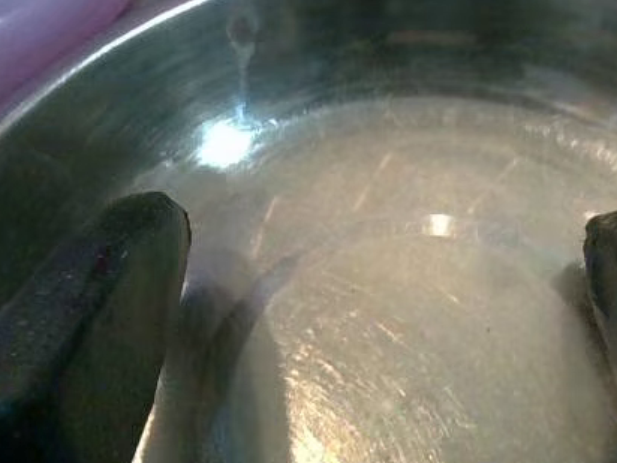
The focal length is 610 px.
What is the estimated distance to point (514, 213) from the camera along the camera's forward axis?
113 millimetres

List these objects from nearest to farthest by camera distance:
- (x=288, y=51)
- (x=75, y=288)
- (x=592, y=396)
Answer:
1. (x=75, y=288)
2. (x=592, y=396)
3. (x=288, y=51)

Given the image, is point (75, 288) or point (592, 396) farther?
point (592, 396)

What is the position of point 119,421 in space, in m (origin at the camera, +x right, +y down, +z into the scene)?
(-0.022, 0.022, 0.074)

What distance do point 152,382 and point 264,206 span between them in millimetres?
41

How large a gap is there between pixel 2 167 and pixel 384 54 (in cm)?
7.2

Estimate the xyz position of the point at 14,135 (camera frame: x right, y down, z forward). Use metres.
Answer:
(-0.049, -0.016, 0.101)

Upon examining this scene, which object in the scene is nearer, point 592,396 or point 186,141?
point 592,396

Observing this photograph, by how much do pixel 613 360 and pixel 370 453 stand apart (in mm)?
39

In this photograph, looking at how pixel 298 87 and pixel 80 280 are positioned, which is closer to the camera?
pixel 80 280

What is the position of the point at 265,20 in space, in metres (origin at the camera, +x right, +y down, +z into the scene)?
(-0.008, -0.040, 0.111)

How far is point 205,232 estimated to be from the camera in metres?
0.11

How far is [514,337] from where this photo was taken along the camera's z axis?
0.10 meters

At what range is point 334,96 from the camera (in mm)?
121

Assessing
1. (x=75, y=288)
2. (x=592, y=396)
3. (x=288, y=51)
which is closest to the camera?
(x=75, y=288)

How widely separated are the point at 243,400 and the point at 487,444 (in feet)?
0.13

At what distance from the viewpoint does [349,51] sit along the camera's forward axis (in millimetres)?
116

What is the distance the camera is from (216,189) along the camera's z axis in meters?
0.12

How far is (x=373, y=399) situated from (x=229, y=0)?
0.241 ft

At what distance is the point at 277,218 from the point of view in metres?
0.11

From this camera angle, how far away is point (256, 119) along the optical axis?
121mm

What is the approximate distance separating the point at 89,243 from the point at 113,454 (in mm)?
25

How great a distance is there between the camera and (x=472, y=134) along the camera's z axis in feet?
0.39
